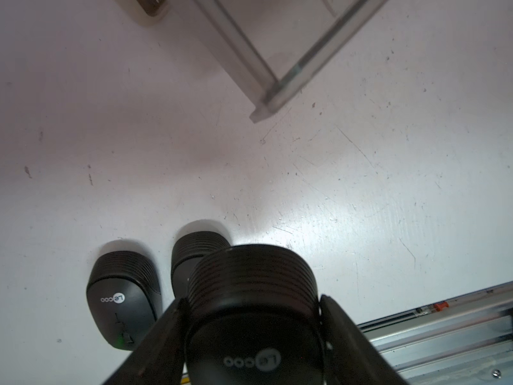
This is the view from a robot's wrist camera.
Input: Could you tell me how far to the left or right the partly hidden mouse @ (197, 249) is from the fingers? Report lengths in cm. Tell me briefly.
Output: Maybe 4.8cm left.
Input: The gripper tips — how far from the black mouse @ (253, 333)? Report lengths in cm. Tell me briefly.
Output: It's 1.6cm.
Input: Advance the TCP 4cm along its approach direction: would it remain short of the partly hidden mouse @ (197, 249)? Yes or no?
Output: Yes
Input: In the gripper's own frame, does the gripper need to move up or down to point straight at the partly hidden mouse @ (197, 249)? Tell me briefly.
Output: Move the gripper down.
